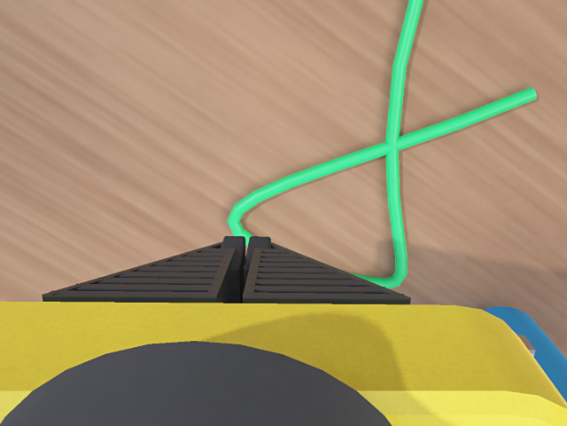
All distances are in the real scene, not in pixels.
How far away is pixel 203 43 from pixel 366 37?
0.065 metres

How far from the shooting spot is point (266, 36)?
21.1 cm

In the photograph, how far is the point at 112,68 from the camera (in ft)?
0.708

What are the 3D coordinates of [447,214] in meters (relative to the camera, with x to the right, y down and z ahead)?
(0.075, 0.001, 0.235)

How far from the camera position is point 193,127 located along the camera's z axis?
22.3cm

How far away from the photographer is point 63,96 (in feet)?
0.720

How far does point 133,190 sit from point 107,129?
2.8 cm

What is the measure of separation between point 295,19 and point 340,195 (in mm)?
76

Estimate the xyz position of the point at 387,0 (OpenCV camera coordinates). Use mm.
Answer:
(41, -84, 206)

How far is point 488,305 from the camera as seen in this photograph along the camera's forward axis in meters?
0.250

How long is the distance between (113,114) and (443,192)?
14.5 centimetres

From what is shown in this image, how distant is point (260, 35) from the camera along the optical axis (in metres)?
0.211

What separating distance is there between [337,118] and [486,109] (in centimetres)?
6.2

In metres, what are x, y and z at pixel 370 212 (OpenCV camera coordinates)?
(0.039, 0.000, 0.235)

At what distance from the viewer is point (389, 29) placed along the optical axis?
21.0 cm

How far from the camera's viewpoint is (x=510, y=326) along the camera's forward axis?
0.766ft

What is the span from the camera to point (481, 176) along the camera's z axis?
0.229 metres
